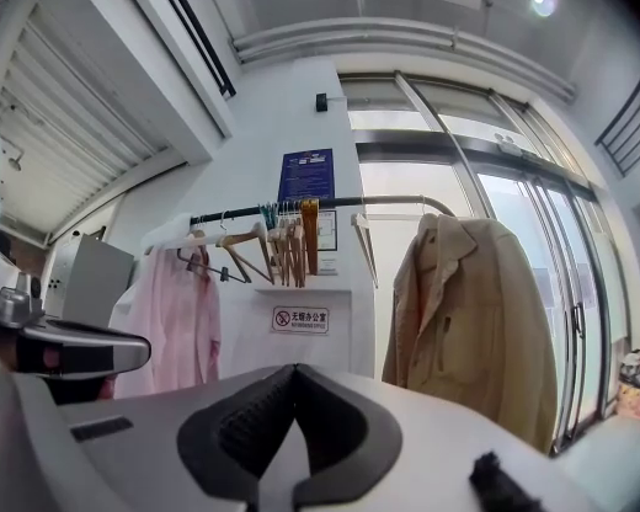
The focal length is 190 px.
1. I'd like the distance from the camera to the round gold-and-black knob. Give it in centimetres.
Not in the image
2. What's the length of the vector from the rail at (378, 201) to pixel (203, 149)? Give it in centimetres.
144
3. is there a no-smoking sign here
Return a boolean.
True
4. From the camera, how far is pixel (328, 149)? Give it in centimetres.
112
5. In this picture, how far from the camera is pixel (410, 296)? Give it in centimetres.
50
